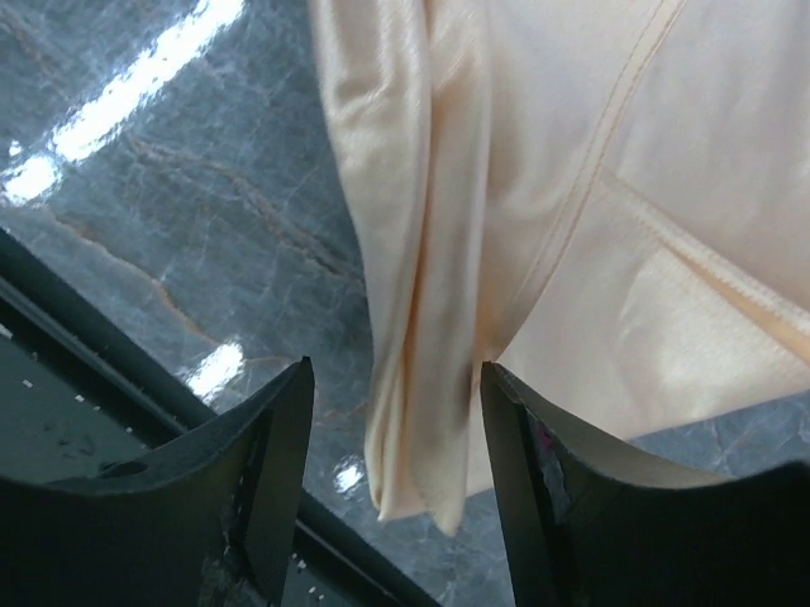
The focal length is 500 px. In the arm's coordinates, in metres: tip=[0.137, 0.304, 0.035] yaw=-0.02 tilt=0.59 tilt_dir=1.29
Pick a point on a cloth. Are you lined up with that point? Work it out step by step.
Cloth: pixel (575, 176)
Where the gripper would land: (393, 366)
Gap right in the picture ≈ 0.063 m
Gap up in the picture ≈ 0.056 m
Picture right, in the arm's axes = (cos(yaw), sin(yaw)) = (cos(-0.02), sin(-0.02)) = (1.000, -0.020)
Picture up, in the arm's axes = (-sin(yaw), cos(yaw)) = (0.020, 1.000)
Move = gap right · picture right + gap up · picture up = 0.063 · (1.000, -0.020) + 0.056 · (0.020, 1.000) = (0.064, 0.055) m
New position = tip + move = (0.137, 0.304) + (0.064, 0.055) = (0.201, 0.359) m
Distance to move = √(0.064² + 0.055²) = 0.084 m
Lined up (within 0.02 m)? 0.084 ≥ 0.02, so no
